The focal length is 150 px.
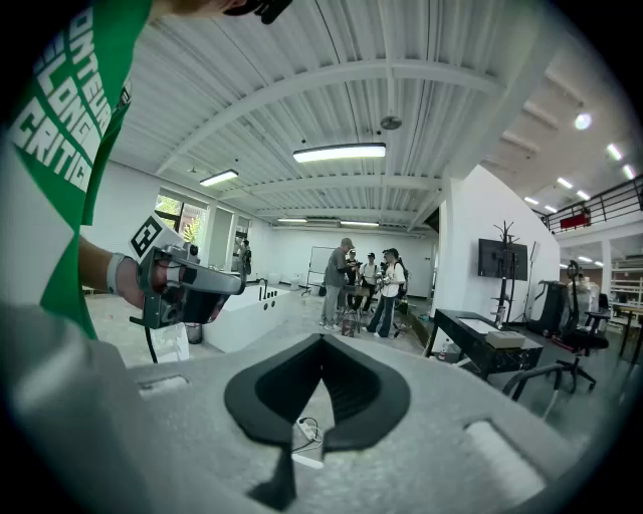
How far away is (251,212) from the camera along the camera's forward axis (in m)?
4.78

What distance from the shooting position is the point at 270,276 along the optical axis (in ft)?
17.57

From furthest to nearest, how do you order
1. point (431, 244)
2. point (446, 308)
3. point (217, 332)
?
point (431, 244)
point (446, 308)
point (217, 332)

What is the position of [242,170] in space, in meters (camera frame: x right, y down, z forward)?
(-1.604, -1.738, 2.496)

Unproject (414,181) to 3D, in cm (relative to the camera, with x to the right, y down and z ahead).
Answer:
(150.1, -131.3, 217.2)

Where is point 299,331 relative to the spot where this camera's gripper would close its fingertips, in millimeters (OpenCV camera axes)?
(-404, 1138, 2224)

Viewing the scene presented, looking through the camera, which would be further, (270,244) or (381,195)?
(270,244)

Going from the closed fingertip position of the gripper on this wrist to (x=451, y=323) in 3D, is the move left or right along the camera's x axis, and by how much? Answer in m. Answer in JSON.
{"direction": "right", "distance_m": 1.071}

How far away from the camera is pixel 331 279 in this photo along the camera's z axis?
8.418 ft

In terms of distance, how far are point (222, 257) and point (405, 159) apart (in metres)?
5.32

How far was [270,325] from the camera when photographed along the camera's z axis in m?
2.20

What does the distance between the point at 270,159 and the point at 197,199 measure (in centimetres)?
264.0

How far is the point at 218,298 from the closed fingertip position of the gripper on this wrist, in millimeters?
171

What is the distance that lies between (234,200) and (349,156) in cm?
391.6

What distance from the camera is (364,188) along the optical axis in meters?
2.94

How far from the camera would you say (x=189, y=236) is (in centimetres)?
336.6

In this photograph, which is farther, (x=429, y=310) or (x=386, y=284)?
(x=429, y=310)

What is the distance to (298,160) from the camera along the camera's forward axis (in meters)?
1.76

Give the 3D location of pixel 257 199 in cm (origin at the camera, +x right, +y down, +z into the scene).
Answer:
(-192.3, -171.7, 396.7)

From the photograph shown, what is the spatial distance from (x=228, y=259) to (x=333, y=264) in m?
3.83

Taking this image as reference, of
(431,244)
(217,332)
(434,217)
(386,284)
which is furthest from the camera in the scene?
(431,244)

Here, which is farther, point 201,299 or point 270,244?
point 270,244

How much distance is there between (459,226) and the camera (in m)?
1.60

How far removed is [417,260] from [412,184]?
10.998 ft

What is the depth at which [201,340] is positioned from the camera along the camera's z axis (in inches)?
57.43

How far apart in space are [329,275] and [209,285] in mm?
2455

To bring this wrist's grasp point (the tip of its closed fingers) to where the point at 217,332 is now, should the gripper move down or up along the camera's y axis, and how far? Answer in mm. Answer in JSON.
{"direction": "down", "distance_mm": 798}
